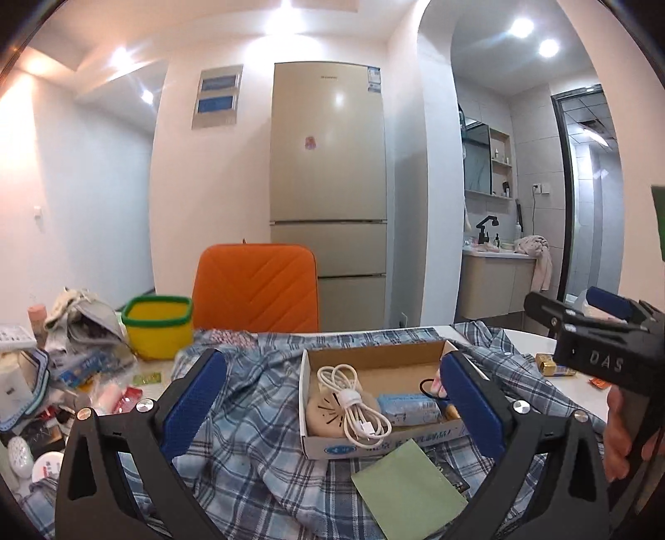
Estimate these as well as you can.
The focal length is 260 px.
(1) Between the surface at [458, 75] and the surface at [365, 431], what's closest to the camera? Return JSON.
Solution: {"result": "surface at [365, 431]"}
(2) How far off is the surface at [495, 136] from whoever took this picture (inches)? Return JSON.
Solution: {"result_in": 61.6}
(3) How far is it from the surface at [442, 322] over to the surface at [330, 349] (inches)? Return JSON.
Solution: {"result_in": 46.5}
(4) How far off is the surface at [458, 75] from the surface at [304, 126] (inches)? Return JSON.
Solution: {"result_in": 65.3}
